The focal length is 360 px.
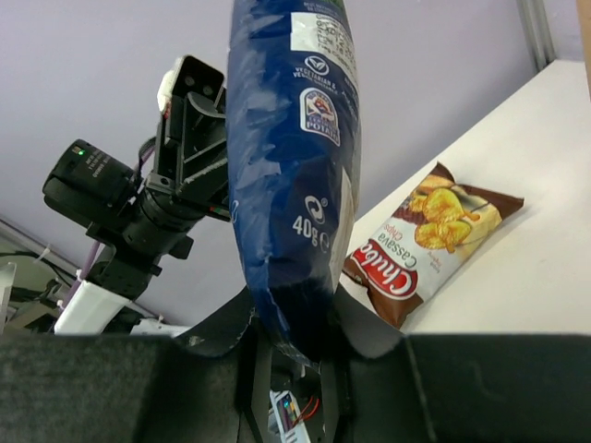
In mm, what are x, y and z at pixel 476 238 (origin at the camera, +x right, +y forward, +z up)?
(272, 554, -20)

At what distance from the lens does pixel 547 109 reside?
679 mm

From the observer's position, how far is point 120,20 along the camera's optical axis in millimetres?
542

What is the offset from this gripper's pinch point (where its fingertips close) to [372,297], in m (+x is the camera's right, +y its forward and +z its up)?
(0.119, 0.428, -0.096)

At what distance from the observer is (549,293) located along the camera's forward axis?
47.2cm

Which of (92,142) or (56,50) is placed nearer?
(56,50)

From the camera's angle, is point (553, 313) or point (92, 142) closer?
point (553, 313)

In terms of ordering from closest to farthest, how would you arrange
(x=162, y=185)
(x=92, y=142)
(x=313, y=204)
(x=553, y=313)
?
1. (x=313, y=204)
2. (x=162, y=185)
3. (x=553, y=313)
4. (x=92, y=142)

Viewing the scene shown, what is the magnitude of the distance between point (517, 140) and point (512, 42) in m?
0.248

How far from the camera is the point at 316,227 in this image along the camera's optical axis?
0.281ft

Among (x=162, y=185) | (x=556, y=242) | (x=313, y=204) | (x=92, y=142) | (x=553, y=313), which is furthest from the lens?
(x=92, y=142)

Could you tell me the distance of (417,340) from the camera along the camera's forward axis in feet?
0.110

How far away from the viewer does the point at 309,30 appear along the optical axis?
0.353 feet

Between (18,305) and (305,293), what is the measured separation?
2.802 feet

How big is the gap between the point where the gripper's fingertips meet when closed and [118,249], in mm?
264

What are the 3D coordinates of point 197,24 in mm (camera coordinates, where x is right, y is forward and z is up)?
(-163, 573, 321)

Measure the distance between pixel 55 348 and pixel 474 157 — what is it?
2.576 feet

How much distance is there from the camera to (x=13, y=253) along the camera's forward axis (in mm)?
626

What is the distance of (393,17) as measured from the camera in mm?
659

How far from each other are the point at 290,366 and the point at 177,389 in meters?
0.505

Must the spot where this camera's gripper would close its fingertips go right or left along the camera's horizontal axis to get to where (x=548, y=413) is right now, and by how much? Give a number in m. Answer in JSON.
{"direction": "right", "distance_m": 0.022}

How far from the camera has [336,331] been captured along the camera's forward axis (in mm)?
80

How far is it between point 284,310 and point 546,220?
594 millimetres

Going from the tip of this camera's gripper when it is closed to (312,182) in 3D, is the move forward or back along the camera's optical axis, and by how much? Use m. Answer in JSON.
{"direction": "back", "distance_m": 0.062}

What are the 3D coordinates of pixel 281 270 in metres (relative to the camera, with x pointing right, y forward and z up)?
(-0.004, 0.079, -0.010)

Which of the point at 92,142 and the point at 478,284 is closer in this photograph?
the point at 478,284
